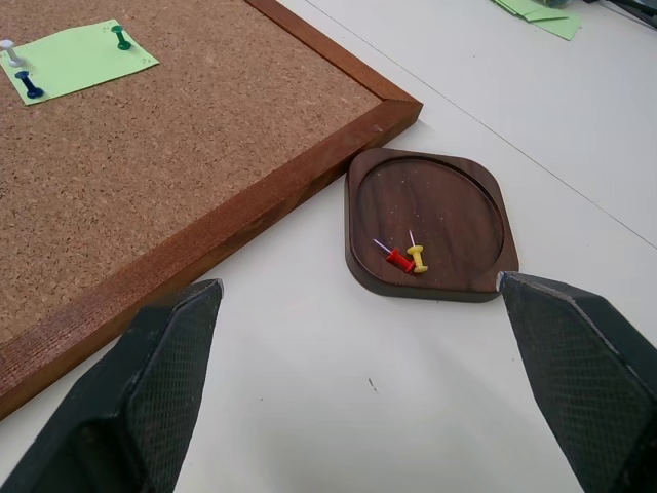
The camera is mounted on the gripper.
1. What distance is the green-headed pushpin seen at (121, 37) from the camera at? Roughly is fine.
9 inches
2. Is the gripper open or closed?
The gripper is open, with its two fingers spread wide apart.
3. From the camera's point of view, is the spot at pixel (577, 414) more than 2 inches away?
Yes
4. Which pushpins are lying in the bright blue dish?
The dish is dark brown rather than bright blue, and a red and a yellow pushpin are lying in it.
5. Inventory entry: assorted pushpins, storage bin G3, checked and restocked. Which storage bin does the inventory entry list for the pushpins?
Bin G3
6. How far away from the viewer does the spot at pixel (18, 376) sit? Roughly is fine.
6 inches
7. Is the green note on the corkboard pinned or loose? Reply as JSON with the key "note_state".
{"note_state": "pinned"}
